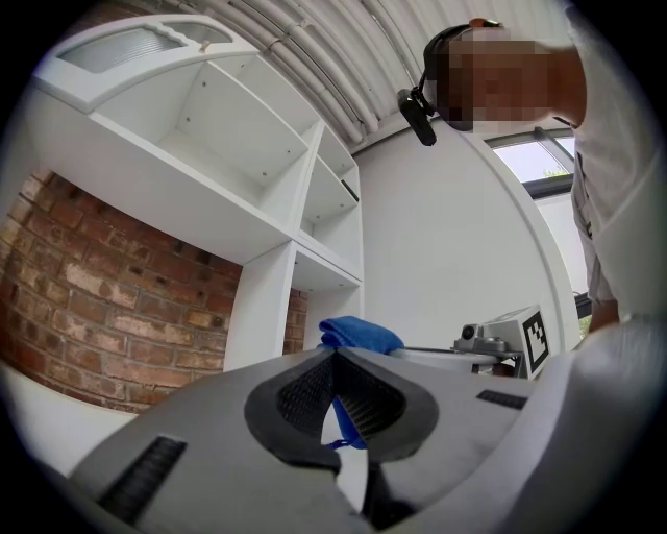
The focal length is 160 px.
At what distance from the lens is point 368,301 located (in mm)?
820

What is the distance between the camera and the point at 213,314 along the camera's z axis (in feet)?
1.261

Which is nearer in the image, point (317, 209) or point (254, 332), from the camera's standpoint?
point (254, 332)

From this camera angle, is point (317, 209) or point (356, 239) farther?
point (317, 209)

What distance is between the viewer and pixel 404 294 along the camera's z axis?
2.357 ft

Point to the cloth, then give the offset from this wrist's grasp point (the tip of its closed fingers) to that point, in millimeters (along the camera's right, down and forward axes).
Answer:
(359,333), offset (14, 4, 17)

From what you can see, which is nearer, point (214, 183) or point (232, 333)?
point (214, 183)

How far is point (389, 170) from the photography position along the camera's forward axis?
1.075 meters

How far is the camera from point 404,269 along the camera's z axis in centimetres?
76.1

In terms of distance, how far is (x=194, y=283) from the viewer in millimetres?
359

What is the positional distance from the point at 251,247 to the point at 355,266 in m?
0.323

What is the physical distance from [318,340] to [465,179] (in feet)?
3.711

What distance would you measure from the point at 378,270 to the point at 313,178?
57.3 cm

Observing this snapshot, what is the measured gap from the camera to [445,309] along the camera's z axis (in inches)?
23.11

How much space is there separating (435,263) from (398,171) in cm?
76.6

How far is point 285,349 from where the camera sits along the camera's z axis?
55.5 cm

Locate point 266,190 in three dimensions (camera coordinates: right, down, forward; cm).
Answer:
(-23.4, -26.3, 49.2)

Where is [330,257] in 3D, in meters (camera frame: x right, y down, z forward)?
(-0.007, -0.022, 0.377)
